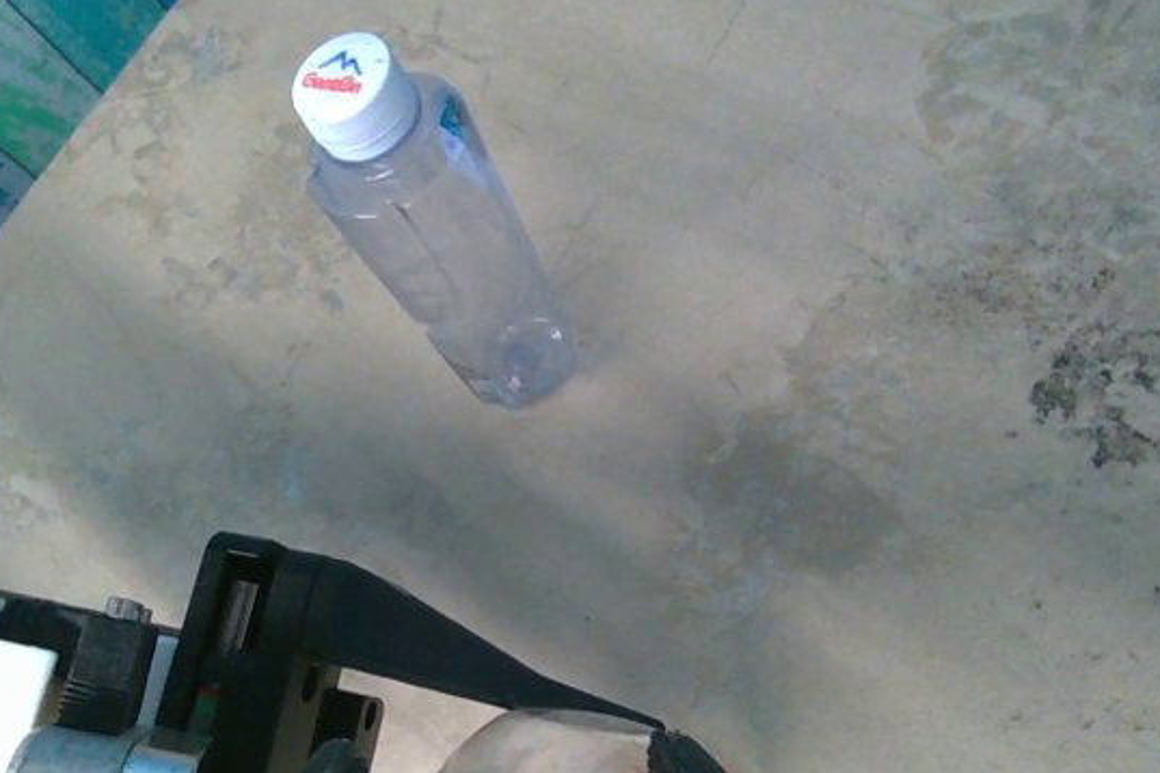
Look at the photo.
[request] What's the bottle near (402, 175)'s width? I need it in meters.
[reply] 0.053 meters
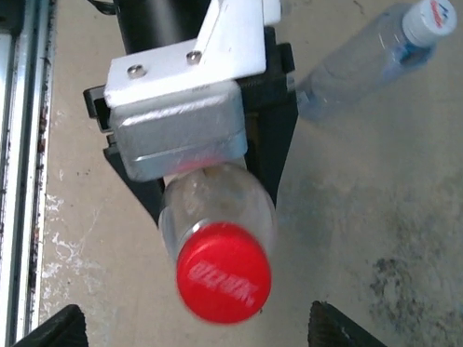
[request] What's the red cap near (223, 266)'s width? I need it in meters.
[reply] 0.029 meters
